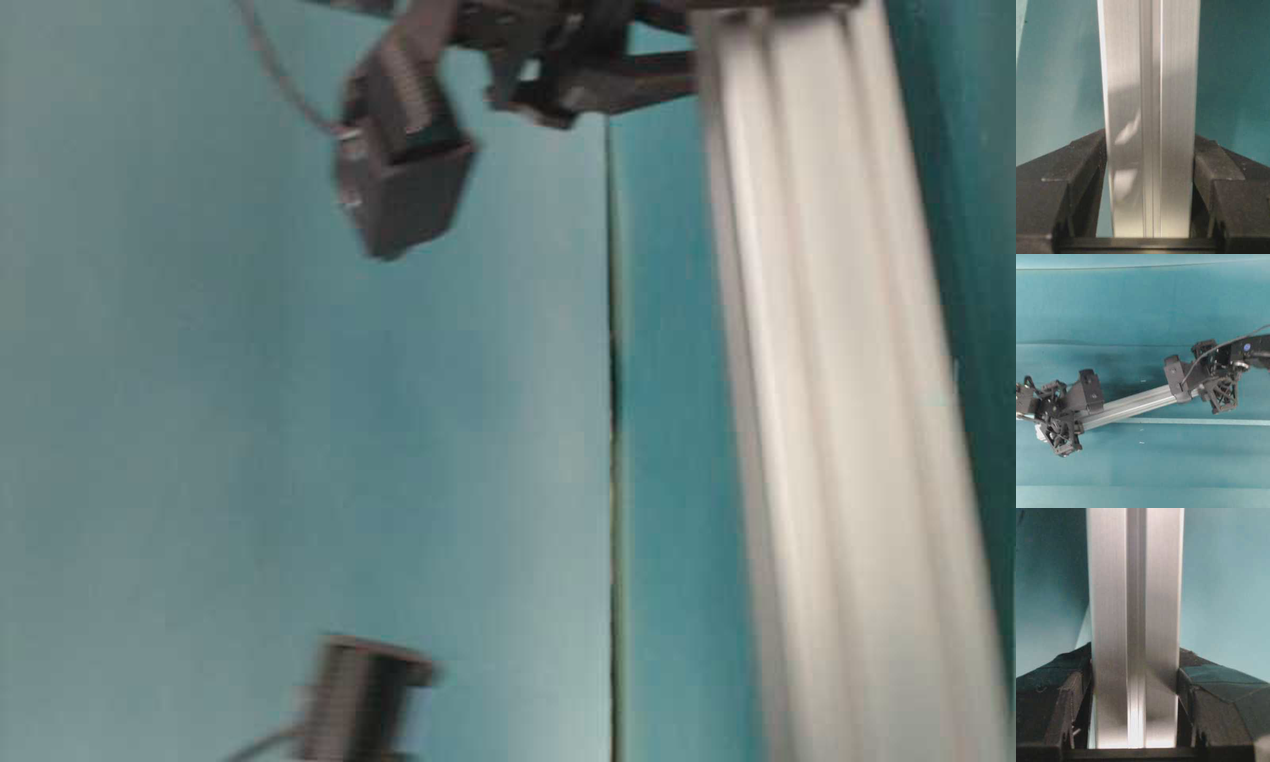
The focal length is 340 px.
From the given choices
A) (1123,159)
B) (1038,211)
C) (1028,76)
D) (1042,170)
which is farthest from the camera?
(1028,76)

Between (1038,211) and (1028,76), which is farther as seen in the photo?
(1028,76)

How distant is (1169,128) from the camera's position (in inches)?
4.43

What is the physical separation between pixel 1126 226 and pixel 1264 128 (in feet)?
0.346

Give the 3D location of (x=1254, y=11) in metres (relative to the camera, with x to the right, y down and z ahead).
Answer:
(0.054, -0.056, 0.168)

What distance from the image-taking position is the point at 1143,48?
0.108 meters

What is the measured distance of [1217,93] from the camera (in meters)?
0.183

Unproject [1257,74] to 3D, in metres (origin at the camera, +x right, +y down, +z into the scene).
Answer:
(0.059, -0.027, 0.181)

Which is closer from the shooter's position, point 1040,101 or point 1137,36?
point 1137,36

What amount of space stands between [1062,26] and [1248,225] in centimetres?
12.9

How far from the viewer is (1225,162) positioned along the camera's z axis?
104 mm

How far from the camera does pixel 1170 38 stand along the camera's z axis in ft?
0.342

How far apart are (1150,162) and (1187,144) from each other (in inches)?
0.60

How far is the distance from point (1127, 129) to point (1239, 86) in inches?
3.59

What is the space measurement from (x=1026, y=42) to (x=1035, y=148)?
0.189 ft

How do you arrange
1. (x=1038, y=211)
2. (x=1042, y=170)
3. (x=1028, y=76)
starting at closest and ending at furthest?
(x=1038, y=211), (x=1042, y=170), (x=1028, y=76)

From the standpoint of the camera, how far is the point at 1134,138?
11.6 cm

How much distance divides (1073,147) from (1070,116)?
6.8cm

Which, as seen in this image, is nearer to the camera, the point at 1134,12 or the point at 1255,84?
the point at 1134,12

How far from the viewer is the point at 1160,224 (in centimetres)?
12.5

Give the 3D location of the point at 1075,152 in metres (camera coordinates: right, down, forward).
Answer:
(-0.022, 0.008, 0.110)

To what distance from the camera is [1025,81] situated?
0.172 m

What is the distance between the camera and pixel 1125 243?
7.5cm
